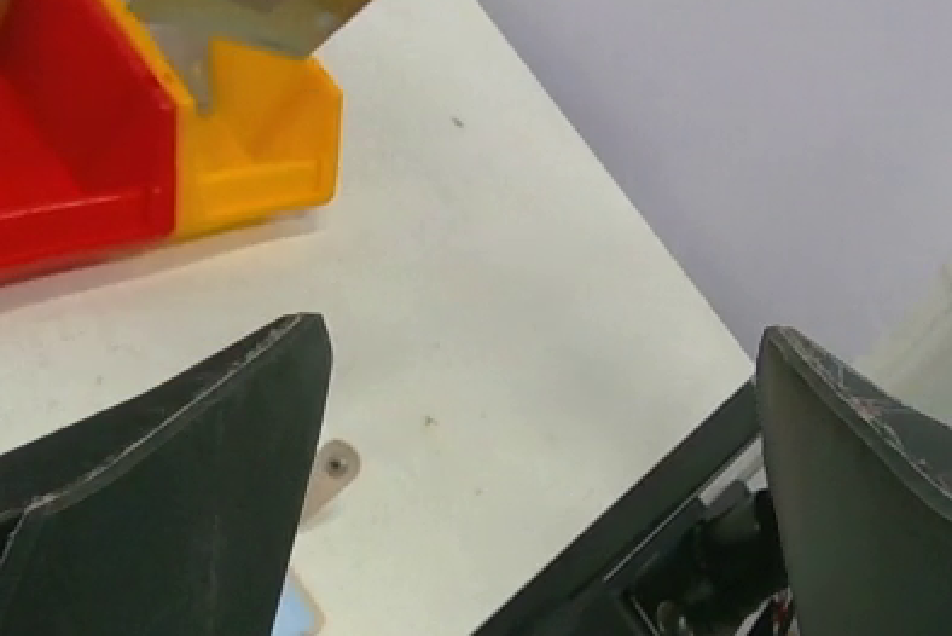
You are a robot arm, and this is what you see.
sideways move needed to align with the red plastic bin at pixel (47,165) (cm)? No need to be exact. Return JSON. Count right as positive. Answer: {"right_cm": -26}
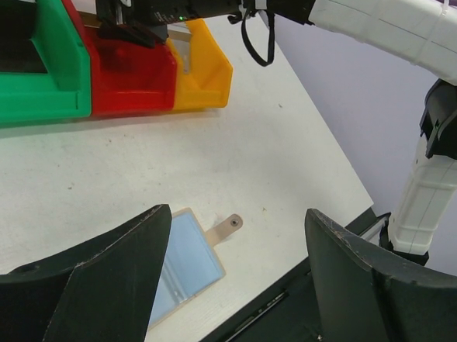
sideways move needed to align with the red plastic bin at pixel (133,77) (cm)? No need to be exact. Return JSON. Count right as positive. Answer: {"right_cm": -17}
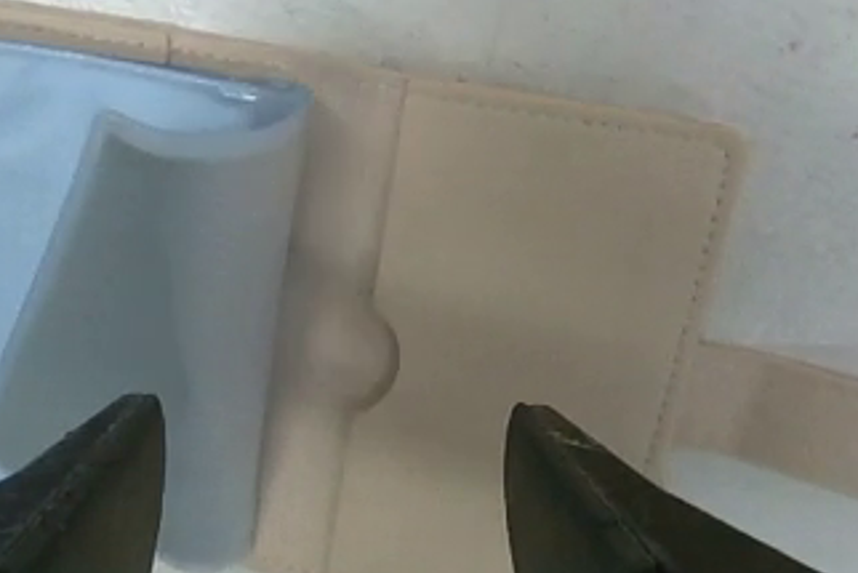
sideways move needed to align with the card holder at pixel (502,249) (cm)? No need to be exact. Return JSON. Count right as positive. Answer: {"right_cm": 3}
